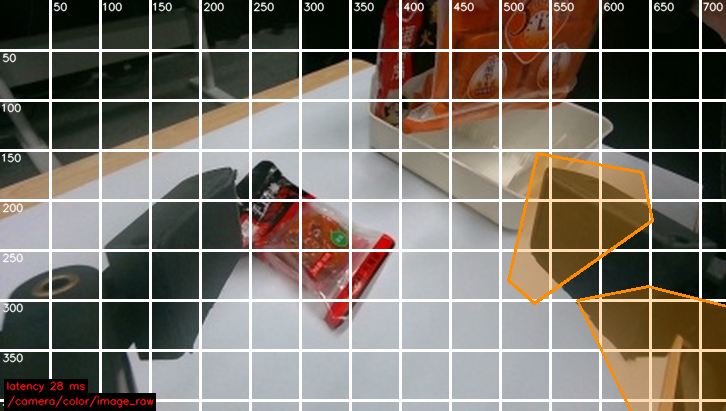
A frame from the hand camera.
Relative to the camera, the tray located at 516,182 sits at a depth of 37.7 cm.
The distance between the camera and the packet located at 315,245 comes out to 31.2 cm.
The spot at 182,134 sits 47.1 cm from the camera.
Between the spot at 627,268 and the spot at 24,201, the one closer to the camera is the spot at 627,268.
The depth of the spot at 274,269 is 31.8 cm.
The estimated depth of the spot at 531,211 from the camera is 34.6 cm.
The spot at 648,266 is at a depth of 6.7 cm.
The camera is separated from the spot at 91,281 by 6.2 cm.
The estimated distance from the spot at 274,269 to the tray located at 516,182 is 25.1 cm.
